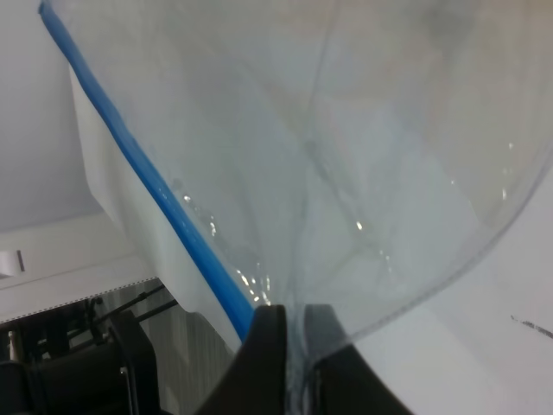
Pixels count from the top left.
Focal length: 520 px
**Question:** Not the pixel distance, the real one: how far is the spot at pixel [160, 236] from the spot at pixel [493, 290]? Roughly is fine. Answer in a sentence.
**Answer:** The direct distance between the spot at pixel [160, 236] and the spot at pixel [493, 290] works out to 45 cm.

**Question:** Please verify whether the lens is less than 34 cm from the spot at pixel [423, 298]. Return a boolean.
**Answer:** True

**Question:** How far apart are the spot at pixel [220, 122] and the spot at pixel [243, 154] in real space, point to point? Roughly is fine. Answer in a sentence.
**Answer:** The vector from the spot at pixel [220, 122] to the spot at pixel [243, 154] has a length of 4 cm.

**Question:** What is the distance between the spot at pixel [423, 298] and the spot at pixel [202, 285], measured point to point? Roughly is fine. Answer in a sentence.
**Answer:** The real-world distance between the spot at pixel [423, 298] and the spot at pixel [202, 285] is approximately 30 cm.

